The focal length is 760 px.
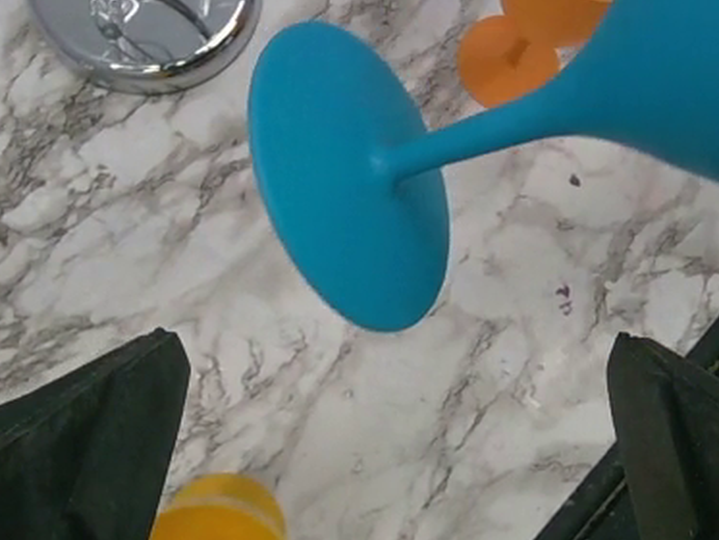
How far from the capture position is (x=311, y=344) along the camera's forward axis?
484mm

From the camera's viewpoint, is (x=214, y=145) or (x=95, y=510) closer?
(x=95, y=510)

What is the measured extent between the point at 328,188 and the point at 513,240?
0.362 m

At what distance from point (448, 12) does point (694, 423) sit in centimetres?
47.2

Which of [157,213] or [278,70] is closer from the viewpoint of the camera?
[278,70]

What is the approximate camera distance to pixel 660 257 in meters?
0.516

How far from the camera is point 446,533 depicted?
473 mm

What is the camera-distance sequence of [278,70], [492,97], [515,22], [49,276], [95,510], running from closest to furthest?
[95,510] → [278,70] → [515,22] → [49,276] → [492,97]

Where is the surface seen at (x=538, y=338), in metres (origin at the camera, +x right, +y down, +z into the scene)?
(0.120, 0.046, 0.499)

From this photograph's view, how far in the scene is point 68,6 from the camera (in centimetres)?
48.7

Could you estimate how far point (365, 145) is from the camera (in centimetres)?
17.6

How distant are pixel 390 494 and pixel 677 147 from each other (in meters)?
0.381

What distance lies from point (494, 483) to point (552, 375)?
80mm

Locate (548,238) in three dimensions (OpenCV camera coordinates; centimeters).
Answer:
(13.0, -2.2, 51.1)

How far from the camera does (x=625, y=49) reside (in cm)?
12.9

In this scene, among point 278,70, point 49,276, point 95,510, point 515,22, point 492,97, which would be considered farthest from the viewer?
point 492,97

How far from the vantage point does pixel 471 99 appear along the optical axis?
521mm

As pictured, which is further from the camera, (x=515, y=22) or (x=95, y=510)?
(x=515, y=22)

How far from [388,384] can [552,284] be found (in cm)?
13.0

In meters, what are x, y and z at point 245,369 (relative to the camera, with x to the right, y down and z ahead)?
(-0.069, 0.061, 0.477)

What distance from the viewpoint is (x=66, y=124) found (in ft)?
1.611

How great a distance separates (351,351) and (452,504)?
11.5cm

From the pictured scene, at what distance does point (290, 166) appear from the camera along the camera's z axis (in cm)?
15.7
